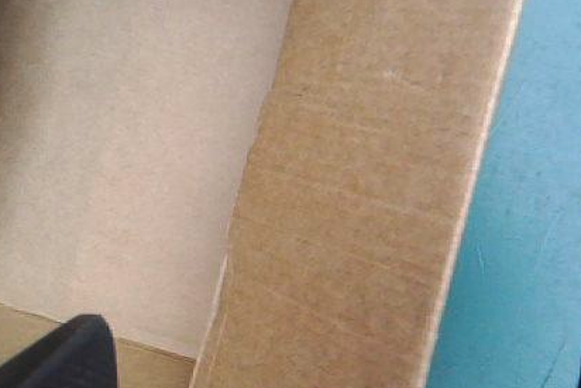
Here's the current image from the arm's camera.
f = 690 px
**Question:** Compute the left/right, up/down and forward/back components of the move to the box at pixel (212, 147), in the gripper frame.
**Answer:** 5.9 centimeters left, 2.0 centimeters down, 19.0 centimeters forward

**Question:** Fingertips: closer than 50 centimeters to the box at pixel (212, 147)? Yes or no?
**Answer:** yes

